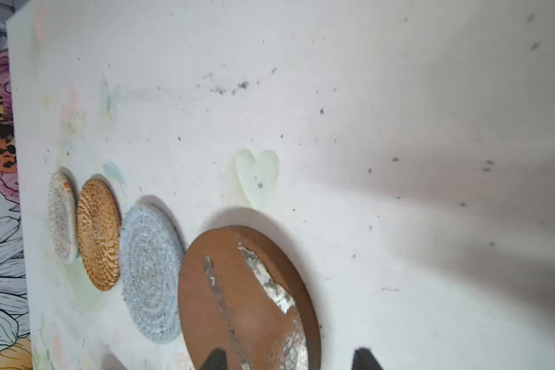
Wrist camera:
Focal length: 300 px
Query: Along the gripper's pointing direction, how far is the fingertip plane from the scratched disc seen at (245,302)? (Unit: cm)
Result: 6.0 centimetres
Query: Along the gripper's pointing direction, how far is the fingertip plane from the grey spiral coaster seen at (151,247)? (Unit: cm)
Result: 13.1 centimetres
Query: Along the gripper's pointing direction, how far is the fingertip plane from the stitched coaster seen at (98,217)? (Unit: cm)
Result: 19.8 centimetres
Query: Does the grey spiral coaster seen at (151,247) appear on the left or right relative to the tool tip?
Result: Left
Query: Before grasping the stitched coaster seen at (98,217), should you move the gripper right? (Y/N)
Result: N
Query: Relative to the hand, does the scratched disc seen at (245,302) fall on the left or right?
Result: Left
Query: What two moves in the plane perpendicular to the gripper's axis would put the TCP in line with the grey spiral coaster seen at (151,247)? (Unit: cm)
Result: Left by 10.5 centimetres / down by 5.2 centimetres
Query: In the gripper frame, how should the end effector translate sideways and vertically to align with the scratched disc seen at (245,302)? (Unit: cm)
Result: Left by 2.2 centimetres / down by 3.5 centimetres
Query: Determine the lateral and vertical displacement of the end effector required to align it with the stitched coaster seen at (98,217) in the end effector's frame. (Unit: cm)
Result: Left by 18.8 centimetres / down by 6.5 centimetres
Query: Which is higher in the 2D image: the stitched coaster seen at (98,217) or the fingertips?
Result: The stitched coaster seen at (98,217)
